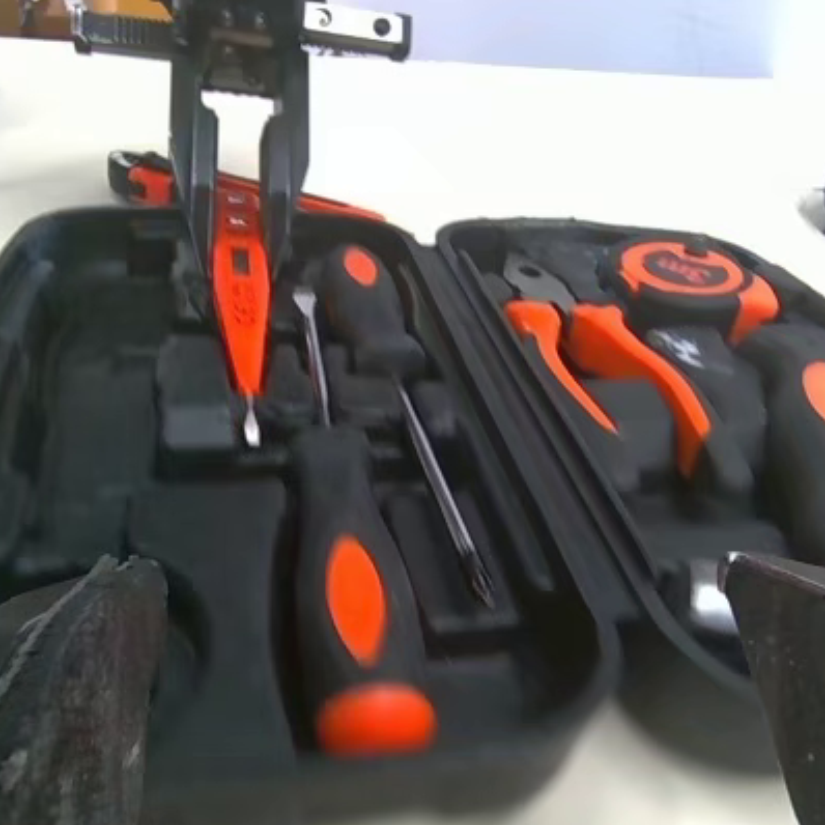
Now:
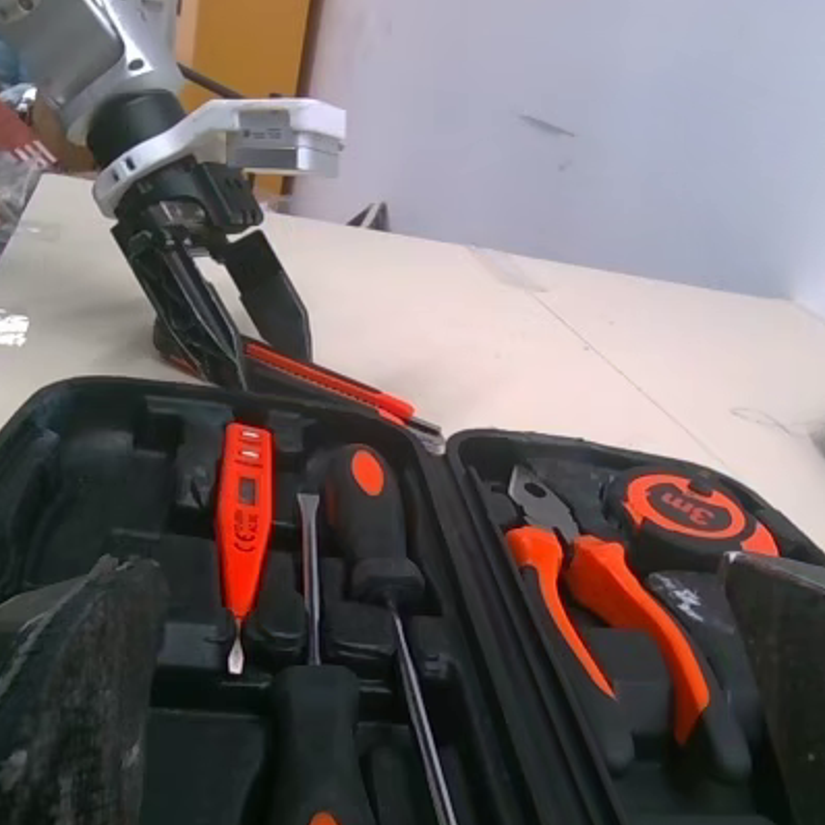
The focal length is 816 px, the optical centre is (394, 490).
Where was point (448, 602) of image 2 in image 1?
[450, 370]
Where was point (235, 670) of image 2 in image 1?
[252, 440]
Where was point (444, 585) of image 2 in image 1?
[445, 356]
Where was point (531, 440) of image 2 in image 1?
[522, 225]
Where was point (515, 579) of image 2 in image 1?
[514, 343]
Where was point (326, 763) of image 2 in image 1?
[349, 503]
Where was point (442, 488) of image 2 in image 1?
[436, 273]
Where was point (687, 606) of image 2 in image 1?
[686, 355]
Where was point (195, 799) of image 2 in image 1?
[233, 548]
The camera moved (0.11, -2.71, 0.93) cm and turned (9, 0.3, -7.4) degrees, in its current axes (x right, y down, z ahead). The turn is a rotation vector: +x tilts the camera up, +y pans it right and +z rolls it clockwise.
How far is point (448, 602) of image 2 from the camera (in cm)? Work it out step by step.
Same point in image 1: (450, 370)
Lens distortion: small
Corrected for the turn = (450, 370) rotated by (-9, -0.3, 7.4) degrees = (452, 507)
Parallax in y = 507 − 602 = -95 px
Pixels from centre = 507 − 490 = 17 px
Depth = (focal length × move down − pixels from centre × move ahead) / parallax = (816 × (-2.71) − 17 × 0.93) / (-95) = (-2211.36 − 15.81) / (-95) = -2227.17 / (-95) = 23.4 cm
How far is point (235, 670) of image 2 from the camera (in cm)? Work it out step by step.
Same point in image 1: (252, 440)
Lens distortion: small
Corrected for the turn = (252, 440) rotated by (-9, -0.3, 7.4) degrees = (247, 550)
Parallax in y = 550 − 670 = -120 px
Pixels from centre = 550 − 490 = 60 px
Depth = (focal length × move down − pixels from centre × move ahead) / parallax = (816 × (-2.71) − 60 × 0.93) / (-120) = (-2211.36 − 55.8) / (-120) = -2267.16 / (-120) = 18.9 cm
